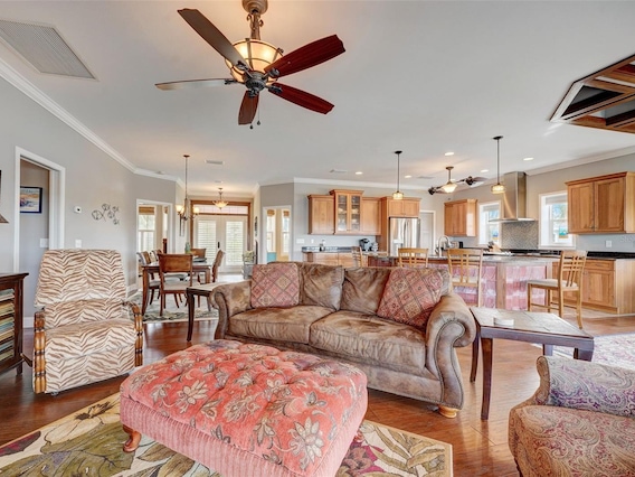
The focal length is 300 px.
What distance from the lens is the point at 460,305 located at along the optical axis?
220 cm

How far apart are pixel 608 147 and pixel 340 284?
5.63 metres

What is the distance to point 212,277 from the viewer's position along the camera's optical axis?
5.63m

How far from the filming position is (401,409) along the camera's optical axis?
2.12m

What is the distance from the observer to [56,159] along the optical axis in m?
3.64

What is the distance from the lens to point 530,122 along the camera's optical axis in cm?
415

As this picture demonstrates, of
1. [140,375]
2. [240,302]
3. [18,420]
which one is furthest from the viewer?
[240,302]

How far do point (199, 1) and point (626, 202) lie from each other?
6.78 m

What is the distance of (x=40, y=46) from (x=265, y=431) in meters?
3.35

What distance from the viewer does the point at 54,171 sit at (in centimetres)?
376

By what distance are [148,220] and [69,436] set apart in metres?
7.24

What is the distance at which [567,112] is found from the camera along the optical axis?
154 inches

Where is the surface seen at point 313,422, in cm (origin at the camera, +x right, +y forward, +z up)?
(-2, 116, -72)

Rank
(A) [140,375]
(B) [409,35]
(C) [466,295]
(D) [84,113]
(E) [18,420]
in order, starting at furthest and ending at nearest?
(C) [466,295], (D) [84,113], (B) [409,35], (E) [18,420], (A) [140,375]

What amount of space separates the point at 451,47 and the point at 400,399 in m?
2.80

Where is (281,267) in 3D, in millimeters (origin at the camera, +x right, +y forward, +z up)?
(-398, 3164, -304)

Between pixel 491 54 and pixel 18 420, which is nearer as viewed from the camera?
pixel 18 420

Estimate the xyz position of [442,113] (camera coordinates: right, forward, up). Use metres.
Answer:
(1.54, 3.81, 1.55)

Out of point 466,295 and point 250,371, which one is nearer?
point 250,371

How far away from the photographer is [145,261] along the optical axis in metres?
5.19

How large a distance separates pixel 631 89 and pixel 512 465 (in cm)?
389

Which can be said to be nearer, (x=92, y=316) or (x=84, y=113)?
(x=92, y=316)

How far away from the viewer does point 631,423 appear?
3.87 feet
